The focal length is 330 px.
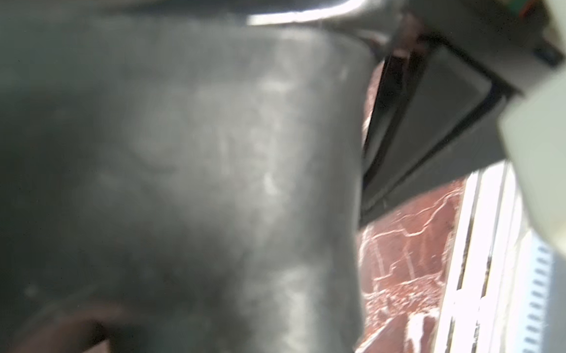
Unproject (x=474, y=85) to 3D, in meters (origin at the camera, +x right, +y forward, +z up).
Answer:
(0.058, 0.105, 0.026)

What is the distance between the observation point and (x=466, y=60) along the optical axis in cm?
10.4

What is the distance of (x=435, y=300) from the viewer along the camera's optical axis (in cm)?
31.9

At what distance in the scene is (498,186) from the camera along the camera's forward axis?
356 mm

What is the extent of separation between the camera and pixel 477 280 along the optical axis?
0.336m

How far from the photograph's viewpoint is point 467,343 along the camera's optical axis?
32.6 cm

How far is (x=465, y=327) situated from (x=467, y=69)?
0.996ft

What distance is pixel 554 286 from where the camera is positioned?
36.8 centimetres

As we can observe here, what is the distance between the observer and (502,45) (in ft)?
0.328

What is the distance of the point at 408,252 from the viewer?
0.314 m

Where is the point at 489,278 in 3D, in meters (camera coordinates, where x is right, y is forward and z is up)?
(0.206, 0.341, -0.096)

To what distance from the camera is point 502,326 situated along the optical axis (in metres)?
0.340

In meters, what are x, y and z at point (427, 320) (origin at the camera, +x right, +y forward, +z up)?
(0.134, 0.314, -0.127)

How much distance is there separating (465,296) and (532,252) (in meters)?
0.098
